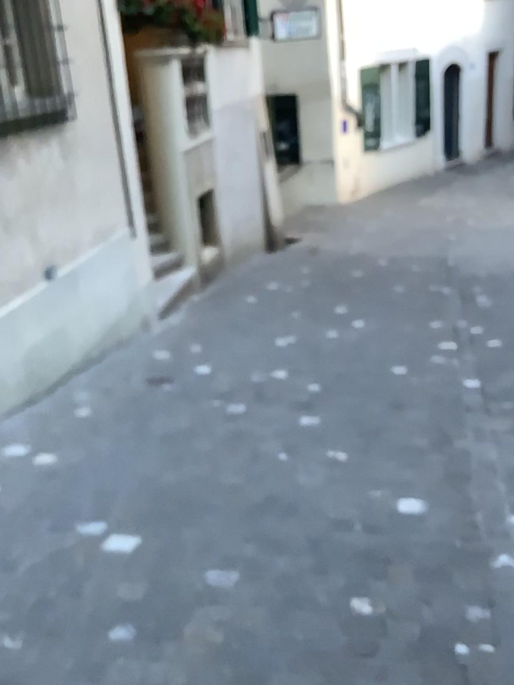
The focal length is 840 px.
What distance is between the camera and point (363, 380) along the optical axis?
4.73 metres

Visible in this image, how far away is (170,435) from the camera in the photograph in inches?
156

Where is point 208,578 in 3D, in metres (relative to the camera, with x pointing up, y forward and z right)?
(-0.73, 2.55, -0.15)

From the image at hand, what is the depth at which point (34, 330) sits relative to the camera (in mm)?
4745

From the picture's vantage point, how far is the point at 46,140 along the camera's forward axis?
16.3 ft

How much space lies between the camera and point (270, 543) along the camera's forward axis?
2.78m

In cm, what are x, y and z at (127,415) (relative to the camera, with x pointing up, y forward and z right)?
(-38, 432, -67)

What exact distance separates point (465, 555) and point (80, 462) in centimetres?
176

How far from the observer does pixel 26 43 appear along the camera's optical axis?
478cm

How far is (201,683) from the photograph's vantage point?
2.02 m

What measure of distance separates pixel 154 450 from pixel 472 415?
1.55 metres

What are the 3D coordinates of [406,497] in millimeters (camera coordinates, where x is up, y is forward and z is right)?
(-585, 3142, 566)

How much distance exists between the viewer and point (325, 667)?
81.7 inches

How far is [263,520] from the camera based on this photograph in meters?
2.97
